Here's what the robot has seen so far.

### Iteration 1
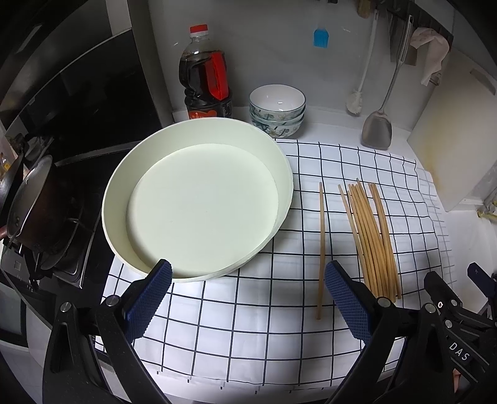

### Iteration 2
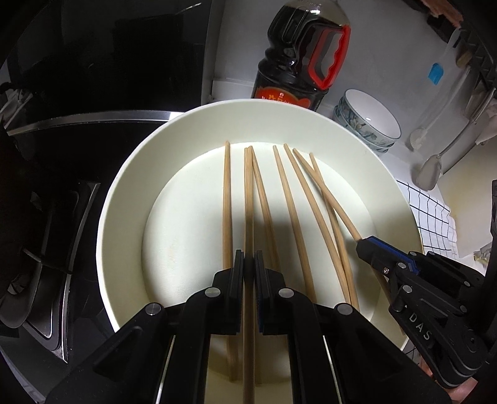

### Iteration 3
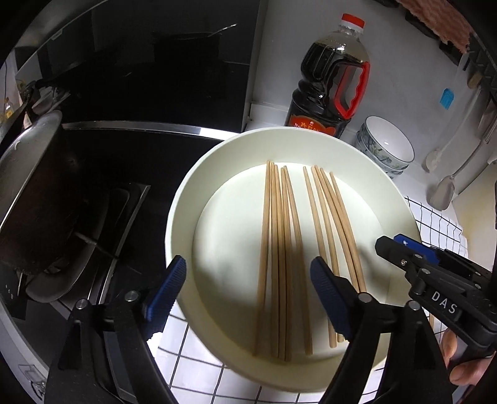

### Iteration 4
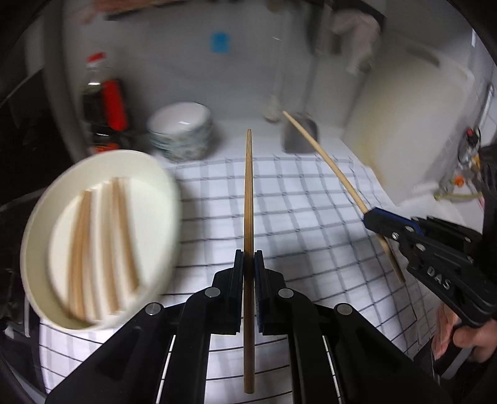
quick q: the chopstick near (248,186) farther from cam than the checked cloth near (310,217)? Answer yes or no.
No
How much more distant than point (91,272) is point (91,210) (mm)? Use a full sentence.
The range offset of point (91,210) beyond point (91,272) is 59 mm.
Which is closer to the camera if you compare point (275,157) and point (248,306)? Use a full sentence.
When point (275,157) and point (248,306) are compared by distance to the camera, the closer is point (248,306).
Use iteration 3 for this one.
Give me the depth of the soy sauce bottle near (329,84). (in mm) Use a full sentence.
The soy sauce bottle near (329,84) has a depth from the camera of 197 mm.
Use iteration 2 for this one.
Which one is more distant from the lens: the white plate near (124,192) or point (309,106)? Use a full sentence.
Between the white plate near (124,192) and point (309,106), the object deeper in the scene is point (309,106).
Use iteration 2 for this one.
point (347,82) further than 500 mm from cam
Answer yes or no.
No
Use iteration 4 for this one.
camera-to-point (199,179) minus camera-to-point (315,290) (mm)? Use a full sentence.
The camera's distance to point (199,179) is greater than its distance to point (315,290) by 89 mm.
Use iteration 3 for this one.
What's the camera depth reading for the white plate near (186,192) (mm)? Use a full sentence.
Measured from the camera, the white plate near (186,192) is 168 mm away.
